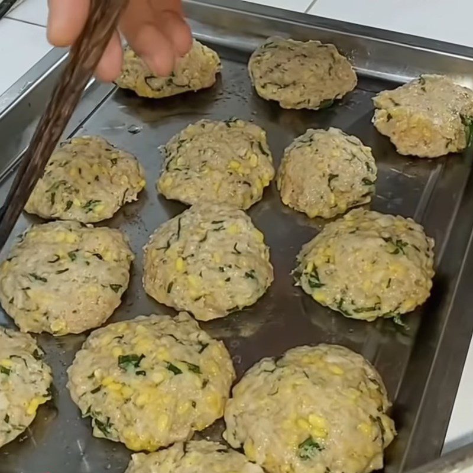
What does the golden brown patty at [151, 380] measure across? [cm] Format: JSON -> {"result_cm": 7.3}
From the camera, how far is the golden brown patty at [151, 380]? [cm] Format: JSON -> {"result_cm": 55.4}
